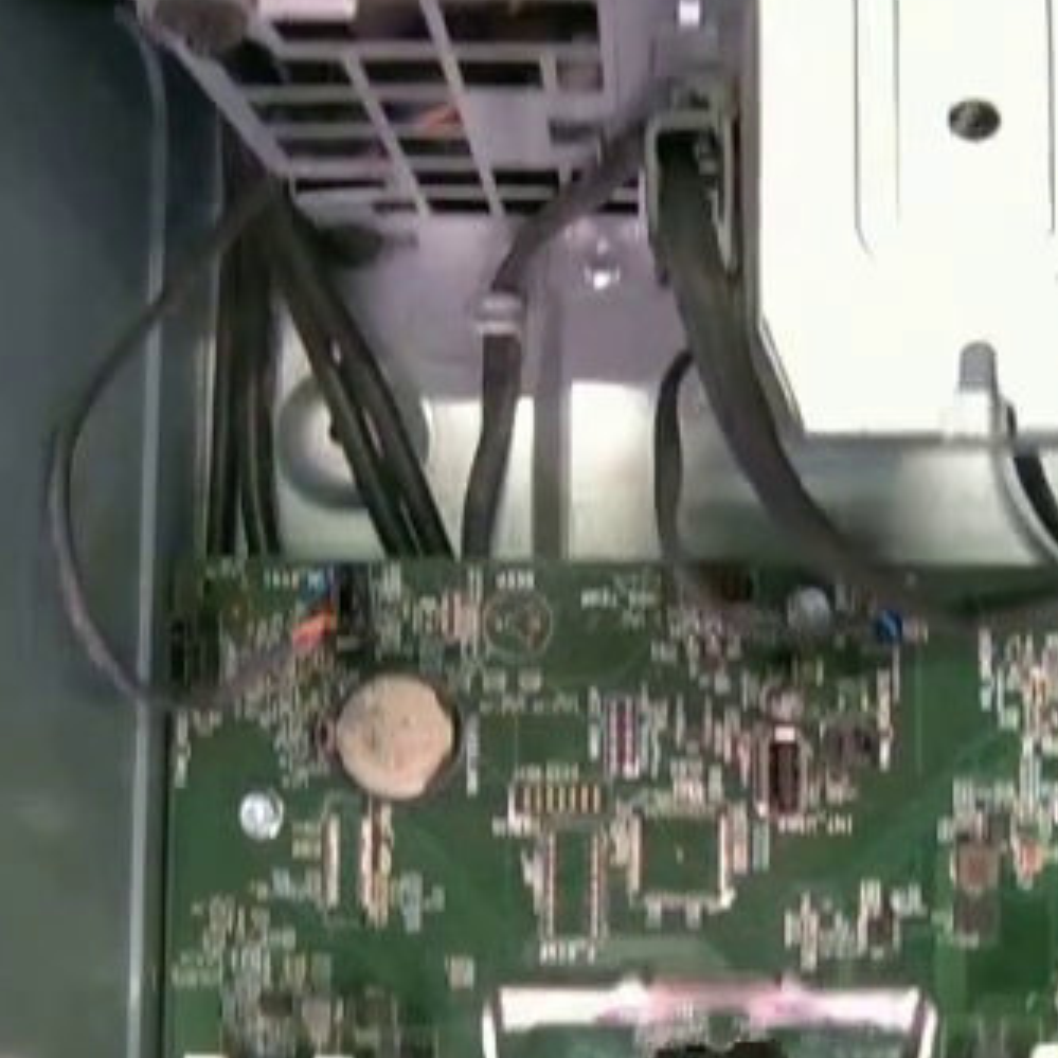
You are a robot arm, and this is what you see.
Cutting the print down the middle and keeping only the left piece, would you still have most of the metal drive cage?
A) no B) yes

A

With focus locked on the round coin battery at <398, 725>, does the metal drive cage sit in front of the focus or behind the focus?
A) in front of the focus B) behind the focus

A

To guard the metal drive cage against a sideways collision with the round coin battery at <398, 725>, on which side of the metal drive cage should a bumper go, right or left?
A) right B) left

B

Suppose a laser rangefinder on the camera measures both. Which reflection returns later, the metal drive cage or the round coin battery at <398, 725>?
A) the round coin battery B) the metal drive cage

A

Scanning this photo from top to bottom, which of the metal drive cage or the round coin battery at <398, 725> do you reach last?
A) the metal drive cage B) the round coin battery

B

